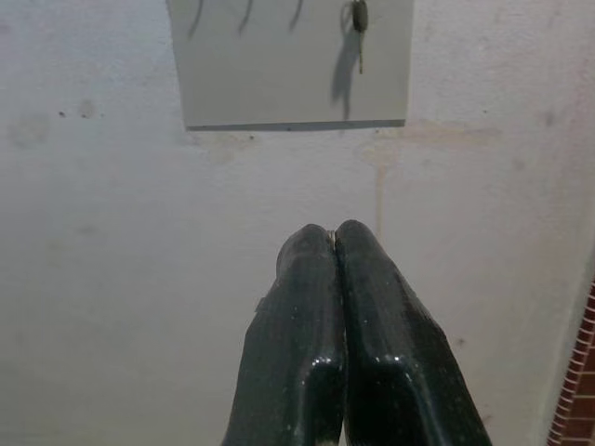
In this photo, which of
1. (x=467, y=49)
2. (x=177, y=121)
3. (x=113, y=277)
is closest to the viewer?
(x=467, y=49)

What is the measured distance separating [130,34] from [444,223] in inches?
19.18

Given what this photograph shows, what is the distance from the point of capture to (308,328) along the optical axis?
0.197 ft

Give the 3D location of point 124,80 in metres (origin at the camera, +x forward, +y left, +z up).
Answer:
(0.510, 0.229, 0.183)

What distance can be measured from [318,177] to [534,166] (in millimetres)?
282

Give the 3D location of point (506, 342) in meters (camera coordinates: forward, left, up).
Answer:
(0.602, -0.334, -0.199)

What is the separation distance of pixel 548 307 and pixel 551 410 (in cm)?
20.3

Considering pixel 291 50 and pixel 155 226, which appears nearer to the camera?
pixel 291 50

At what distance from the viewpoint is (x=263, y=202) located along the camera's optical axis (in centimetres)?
55.5

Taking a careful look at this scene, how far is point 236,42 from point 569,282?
571 mm

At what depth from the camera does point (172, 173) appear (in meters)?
0.555

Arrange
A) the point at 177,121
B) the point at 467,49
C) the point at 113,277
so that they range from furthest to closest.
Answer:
the point at 113,277
the point at 177,121
the point at 467,49

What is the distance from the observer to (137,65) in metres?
0.500

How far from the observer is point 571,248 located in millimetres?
533

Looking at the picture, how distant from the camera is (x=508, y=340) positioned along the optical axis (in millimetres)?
601

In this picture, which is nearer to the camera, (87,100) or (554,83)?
(554,83)

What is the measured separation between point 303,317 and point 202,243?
554 mm

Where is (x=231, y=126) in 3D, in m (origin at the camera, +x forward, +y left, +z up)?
(0.517, 0.087, 0.122)

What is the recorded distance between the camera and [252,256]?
0.594 meters

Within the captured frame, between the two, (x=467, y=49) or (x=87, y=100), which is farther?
(x=87, y=100)

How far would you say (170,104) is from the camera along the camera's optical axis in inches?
20.26

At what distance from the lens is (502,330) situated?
0.595 meters

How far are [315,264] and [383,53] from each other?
0.444 metres
